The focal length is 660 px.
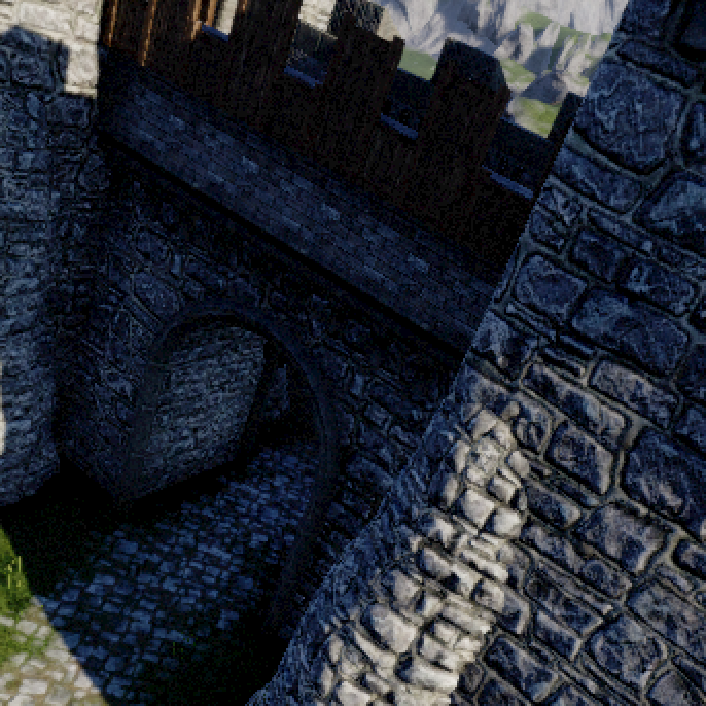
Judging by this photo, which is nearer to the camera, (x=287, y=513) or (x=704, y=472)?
(x=704, y=472)

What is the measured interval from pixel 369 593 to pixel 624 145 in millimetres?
6070

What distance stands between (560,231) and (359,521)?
26.9 feet

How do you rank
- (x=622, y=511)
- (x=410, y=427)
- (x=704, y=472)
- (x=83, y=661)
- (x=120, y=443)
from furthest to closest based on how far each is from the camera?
(x=120, y=443), (x=83, y=661), (x=410, y=427), (x=622, y=511), (x=704, y=472)

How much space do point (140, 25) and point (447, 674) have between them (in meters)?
12.1

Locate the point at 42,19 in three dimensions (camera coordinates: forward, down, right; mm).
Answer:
(12816, -5658, -5146)

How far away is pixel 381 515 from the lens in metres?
8.63

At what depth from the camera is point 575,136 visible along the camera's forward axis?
6404 mm

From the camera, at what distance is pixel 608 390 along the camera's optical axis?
6.50m

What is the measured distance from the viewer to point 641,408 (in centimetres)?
633

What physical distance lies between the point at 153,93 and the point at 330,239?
470cm

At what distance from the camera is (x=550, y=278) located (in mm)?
6690

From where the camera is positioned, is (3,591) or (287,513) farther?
(287,513)

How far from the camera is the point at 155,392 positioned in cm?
1571

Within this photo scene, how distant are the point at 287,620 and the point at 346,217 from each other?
29.6ft

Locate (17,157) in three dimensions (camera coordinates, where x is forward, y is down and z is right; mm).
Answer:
(13477, -3482, -5910)

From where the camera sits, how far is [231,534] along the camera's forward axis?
17568mm

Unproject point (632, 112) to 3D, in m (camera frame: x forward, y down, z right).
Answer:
(5.98, -2.25, 2.65)

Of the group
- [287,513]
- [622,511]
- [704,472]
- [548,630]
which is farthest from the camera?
[287,513]

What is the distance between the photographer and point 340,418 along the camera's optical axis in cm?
1287

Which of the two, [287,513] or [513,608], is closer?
[513,608]

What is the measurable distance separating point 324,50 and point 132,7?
4069 millimetres

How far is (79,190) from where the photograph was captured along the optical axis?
1498 cm
